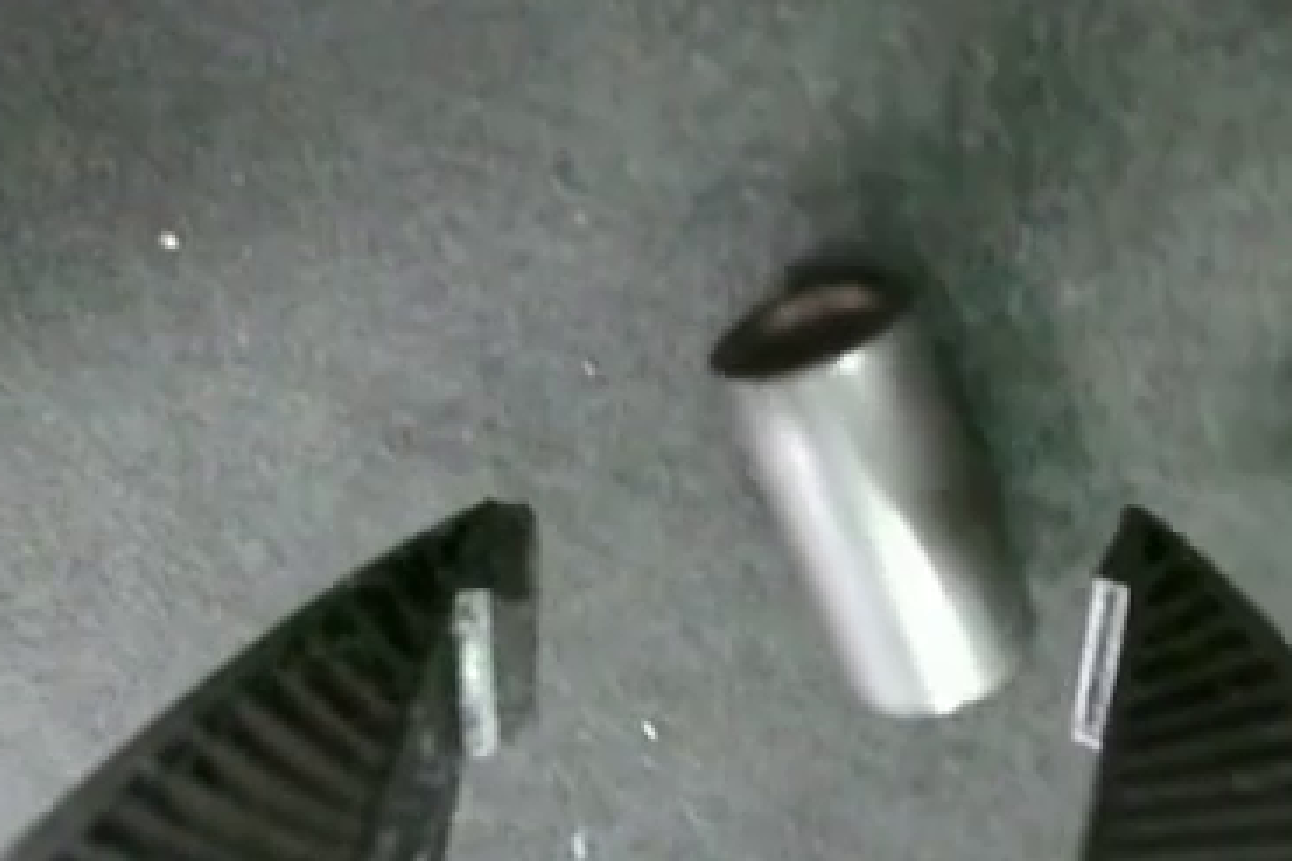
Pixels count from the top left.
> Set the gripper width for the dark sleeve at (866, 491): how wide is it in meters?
0.022
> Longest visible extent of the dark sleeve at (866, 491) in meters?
0.049
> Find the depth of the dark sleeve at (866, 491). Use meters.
0.154
